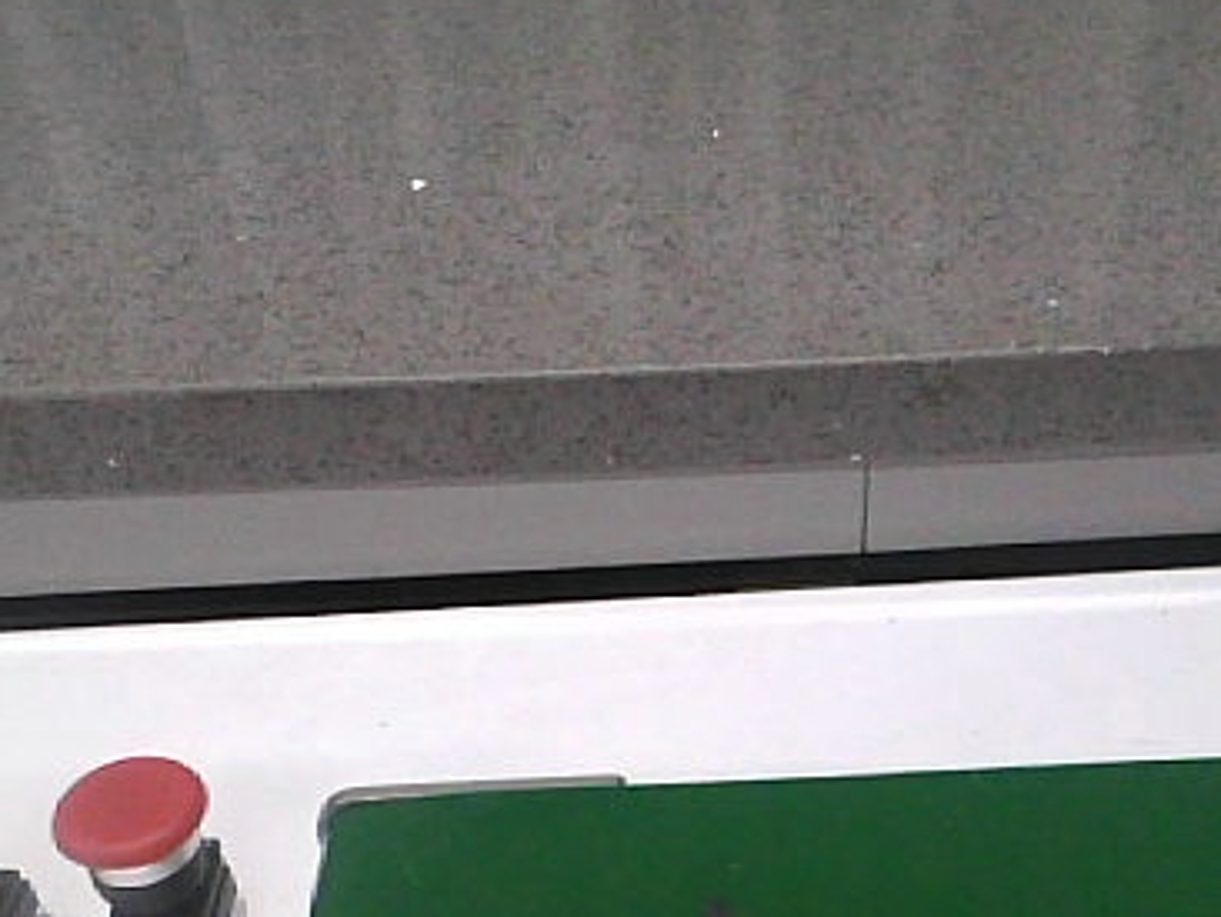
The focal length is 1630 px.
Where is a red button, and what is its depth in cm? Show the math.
Position in the image: (131, 808)
Edge pixels: (58, 813), (205, 813)
Apparent size = 205 − 58 = 147 px
Real size ≈ 3.7 cm
Distance = focal length × real size / apparent size = 1630 × 3.7 / 147 = 41.0 cm
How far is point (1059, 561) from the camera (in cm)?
61.7
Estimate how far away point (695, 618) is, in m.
0.593
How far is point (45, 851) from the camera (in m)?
0.514
